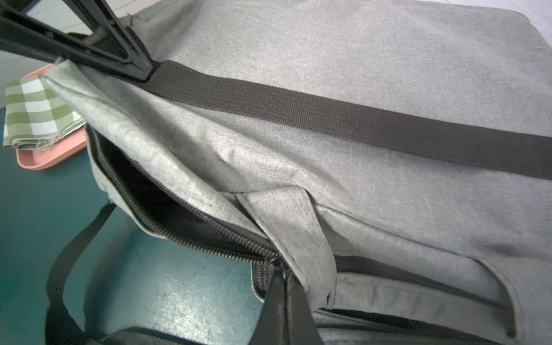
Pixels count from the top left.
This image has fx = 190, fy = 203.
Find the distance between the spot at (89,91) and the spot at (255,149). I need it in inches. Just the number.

3.9

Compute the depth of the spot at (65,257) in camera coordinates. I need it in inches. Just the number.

7.7

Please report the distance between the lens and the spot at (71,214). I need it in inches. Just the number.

9.3

